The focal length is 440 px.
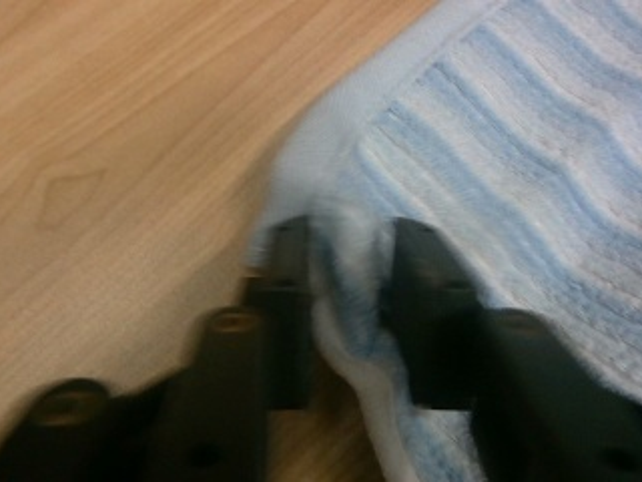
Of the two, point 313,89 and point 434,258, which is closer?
point 434,258

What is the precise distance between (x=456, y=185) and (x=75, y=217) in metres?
0.098

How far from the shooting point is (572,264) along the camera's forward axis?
10.4cm

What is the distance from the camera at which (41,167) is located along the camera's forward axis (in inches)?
4.52

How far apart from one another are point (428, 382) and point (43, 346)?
0.303 ft

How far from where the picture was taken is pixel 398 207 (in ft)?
0.337

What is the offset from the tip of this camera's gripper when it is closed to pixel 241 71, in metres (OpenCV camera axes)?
(-0.030, -0.056, 0.012)

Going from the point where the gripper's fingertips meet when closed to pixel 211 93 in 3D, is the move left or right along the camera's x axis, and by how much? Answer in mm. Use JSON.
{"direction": "left", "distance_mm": 39}

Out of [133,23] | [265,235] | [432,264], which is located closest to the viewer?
[432,264]

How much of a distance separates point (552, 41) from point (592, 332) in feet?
0.261

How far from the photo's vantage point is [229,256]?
4.46 inches

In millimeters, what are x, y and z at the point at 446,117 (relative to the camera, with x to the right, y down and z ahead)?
(32, -31, 111)

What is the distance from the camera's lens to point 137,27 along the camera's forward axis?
12.5cm

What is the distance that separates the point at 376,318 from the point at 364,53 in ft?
0.239

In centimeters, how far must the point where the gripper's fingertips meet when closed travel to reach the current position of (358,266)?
1.6

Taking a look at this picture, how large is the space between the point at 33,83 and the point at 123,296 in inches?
2.65

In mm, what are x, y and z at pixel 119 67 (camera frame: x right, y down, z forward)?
(-58, -50, 122)

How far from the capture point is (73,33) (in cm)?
12.4

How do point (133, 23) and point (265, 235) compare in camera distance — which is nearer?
point (265, 235)

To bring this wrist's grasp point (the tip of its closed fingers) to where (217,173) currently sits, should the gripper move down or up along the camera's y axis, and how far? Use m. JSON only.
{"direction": "up", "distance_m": 0.025}

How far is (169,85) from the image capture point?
0.401 feet

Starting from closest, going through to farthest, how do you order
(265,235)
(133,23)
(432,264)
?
(432,264), (265,235), (133,23)

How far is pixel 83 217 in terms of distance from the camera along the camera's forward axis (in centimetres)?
11.3

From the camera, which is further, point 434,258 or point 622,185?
point 622,185

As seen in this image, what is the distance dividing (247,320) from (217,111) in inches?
2.84

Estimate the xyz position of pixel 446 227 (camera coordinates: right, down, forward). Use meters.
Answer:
(0.029, -0.003, 0.103)

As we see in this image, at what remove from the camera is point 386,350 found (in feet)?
0.307
